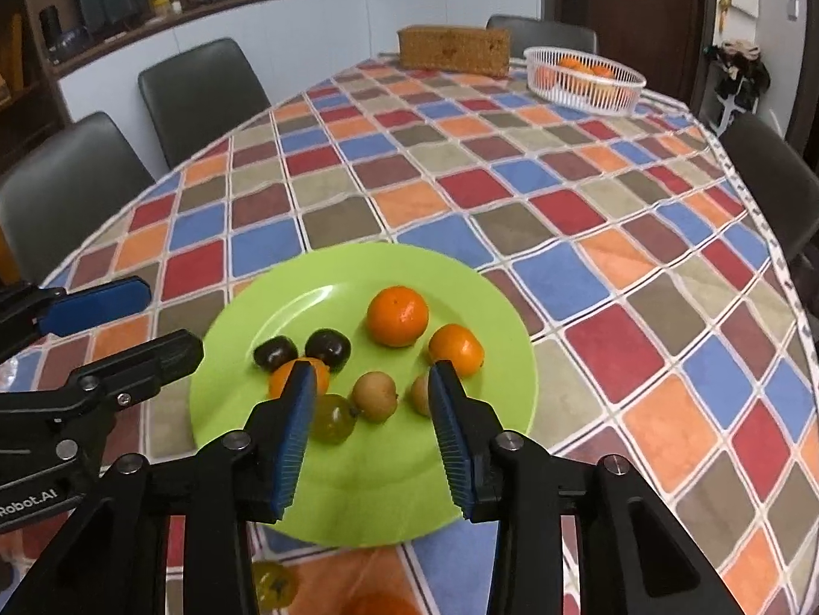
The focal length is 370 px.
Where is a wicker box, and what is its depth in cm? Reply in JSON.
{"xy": [458, 49], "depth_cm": 70.4}
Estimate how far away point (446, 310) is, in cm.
25.6
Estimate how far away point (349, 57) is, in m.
1.599
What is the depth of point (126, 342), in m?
0.271
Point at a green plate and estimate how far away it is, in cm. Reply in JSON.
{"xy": [378, 487], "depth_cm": 17.4}
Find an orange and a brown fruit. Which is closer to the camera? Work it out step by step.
Orange: pixel (398, 316), depth ≈ 22.7 cm
Brown fruit: pixel (374, 389), depth ≈ 19.9 cm
Compare the depths: 19.9 < 22.7
Closer to the camera: brown fruit
